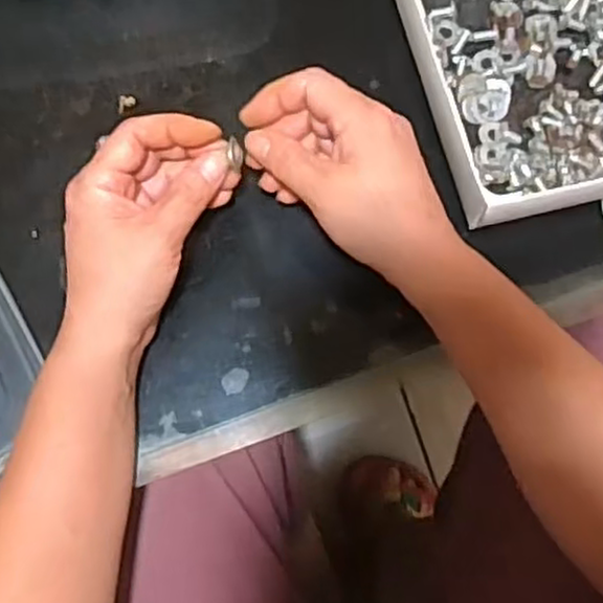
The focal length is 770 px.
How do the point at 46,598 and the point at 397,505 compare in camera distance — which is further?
the point at 397,505

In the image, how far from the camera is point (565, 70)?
0.442 meters

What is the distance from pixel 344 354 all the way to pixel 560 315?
11.8 centimetres

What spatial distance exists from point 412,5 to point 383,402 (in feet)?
1.550

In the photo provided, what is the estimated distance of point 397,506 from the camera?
765mm

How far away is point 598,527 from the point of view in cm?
35.1

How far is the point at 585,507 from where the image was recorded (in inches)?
13.89

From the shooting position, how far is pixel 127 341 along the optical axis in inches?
14.29

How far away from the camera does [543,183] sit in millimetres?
413

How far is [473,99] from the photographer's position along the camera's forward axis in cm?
43.1

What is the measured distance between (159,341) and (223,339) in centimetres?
3.4

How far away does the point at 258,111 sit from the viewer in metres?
0.380

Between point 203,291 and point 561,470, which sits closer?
point 561,470

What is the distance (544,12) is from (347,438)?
50.4 cm

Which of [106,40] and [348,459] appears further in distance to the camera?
[348,459]

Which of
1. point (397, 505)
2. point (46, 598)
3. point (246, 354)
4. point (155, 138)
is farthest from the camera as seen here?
point (397, 505)

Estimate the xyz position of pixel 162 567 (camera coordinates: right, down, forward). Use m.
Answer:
(-0.077, 0.147, 0.432)

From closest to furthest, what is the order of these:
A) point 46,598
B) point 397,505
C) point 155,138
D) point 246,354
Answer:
point 46,598, point 155,138, point 246,354, point 397,505

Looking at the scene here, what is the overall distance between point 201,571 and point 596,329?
254mm

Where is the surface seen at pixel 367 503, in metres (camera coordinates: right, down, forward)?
(0.066, 0.200, 0.776)

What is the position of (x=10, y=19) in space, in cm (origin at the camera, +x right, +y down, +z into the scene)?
(-17.6, -17.1, 45.3)

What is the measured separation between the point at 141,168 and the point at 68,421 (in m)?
0.128

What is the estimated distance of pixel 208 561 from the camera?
1.440 ft
